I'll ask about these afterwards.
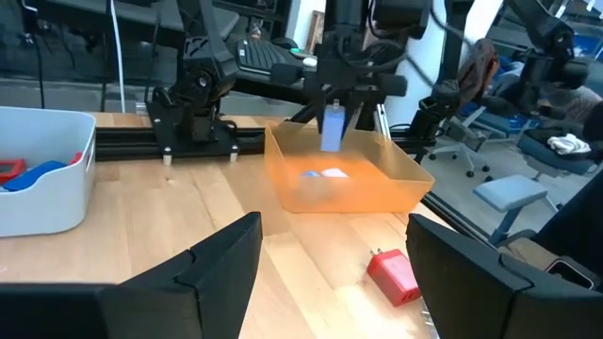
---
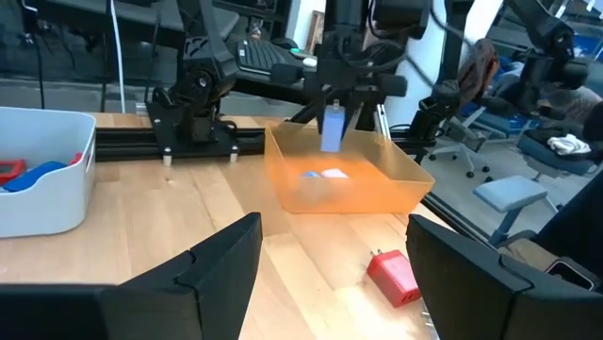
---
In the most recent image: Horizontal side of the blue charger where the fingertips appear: right
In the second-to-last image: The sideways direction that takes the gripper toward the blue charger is left.
